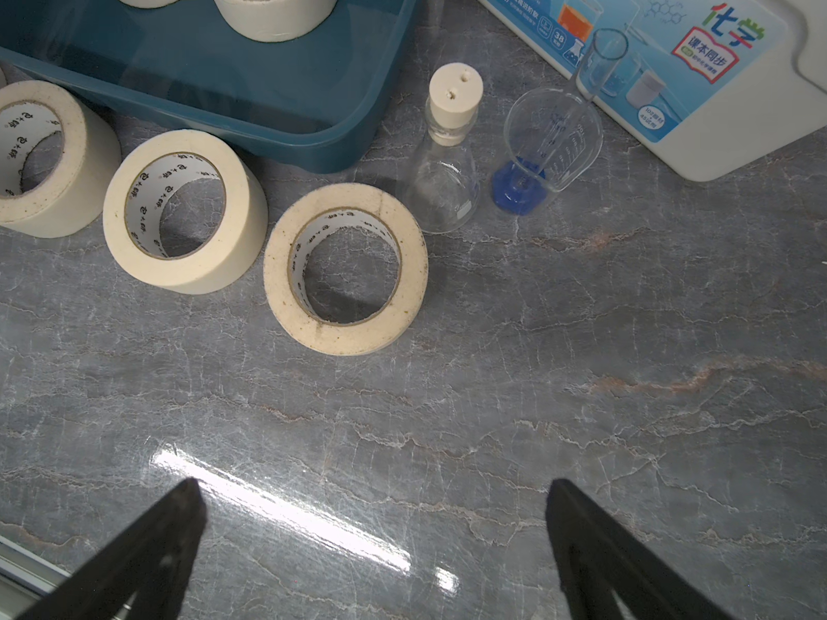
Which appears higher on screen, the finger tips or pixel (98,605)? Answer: the finger tips
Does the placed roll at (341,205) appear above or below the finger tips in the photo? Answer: above
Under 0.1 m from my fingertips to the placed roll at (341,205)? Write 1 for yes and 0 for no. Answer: 0
